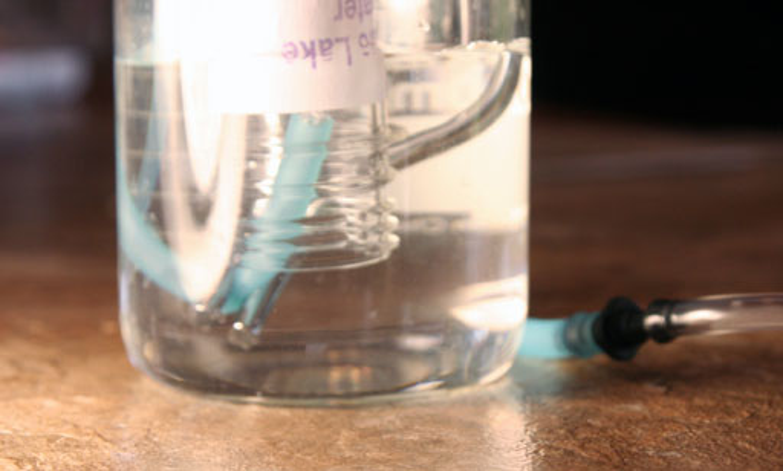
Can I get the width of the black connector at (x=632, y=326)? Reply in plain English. Just about 0.012 m.
